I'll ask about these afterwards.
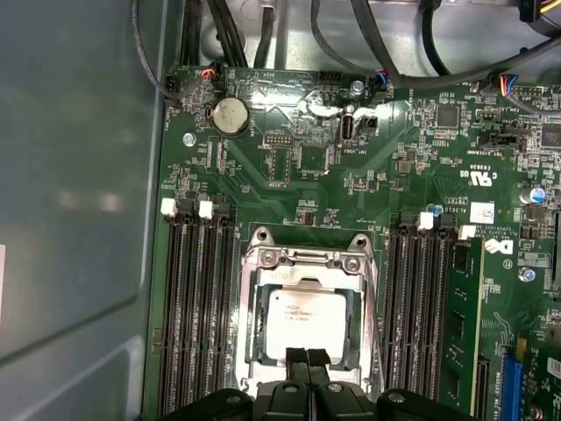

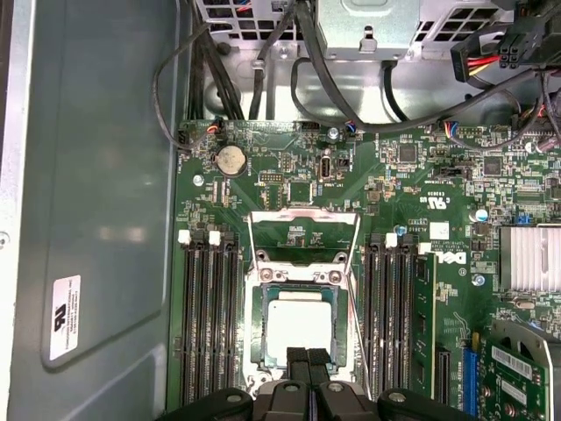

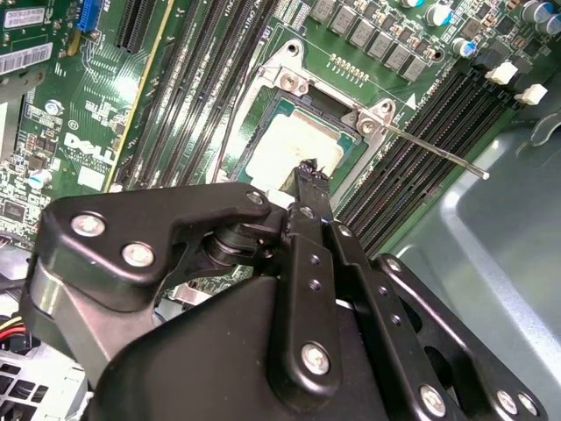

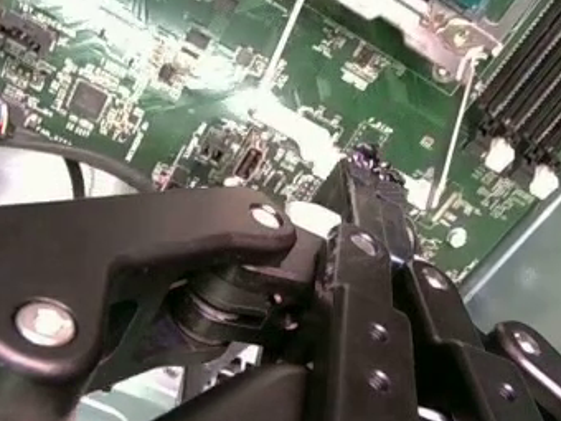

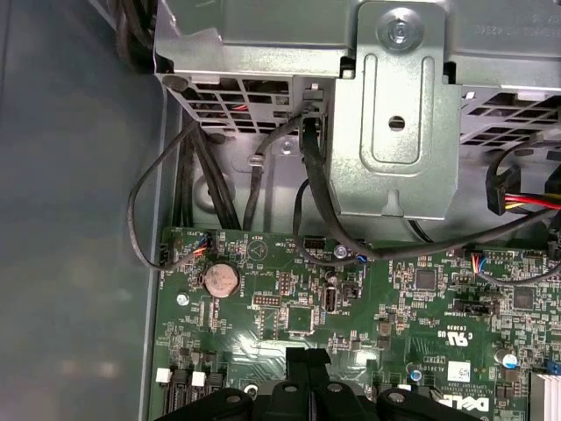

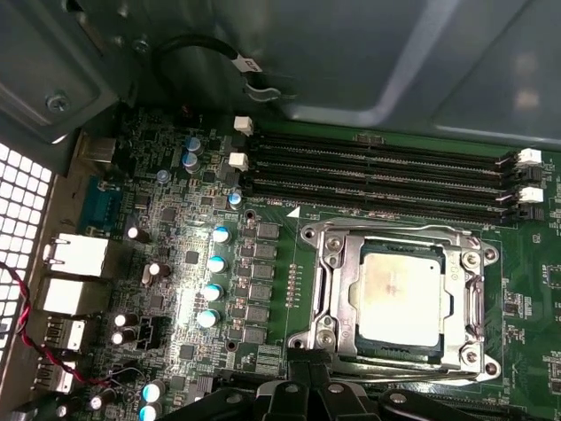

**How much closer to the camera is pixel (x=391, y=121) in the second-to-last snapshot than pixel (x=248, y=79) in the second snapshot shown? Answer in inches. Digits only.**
5.3

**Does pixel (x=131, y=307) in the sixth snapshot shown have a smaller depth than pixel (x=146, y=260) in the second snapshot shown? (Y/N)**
Y.

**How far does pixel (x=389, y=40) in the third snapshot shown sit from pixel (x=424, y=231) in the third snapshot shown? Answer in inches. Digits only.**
4.4

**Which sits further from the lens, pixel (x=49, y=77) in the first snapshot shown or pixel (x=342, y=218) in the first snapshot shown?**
pixel (x=342, y=218) in the first snapshot shown

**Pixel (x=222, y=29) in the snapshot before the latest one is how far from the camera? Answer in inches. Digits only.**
5.4

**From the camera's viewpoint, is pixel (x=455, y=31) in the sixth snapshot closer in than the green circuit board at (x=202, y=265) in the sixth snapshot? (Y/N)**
Y.

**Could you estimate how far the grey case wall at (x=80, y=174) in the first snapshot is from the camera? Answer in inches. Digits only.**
5.3

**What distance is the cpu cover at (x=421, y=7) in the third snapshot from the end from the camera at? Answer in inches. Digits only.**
8.2

